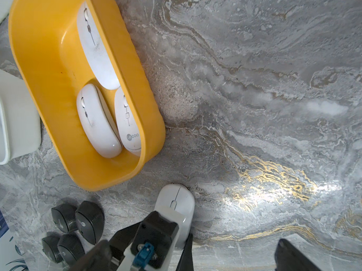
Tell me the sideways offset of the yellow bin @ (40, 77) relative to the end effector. Left 24 cm
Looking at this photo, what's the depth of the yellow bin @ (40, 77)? 27 cm
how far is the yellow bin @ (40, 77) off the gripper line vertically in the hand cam Up 6 cm
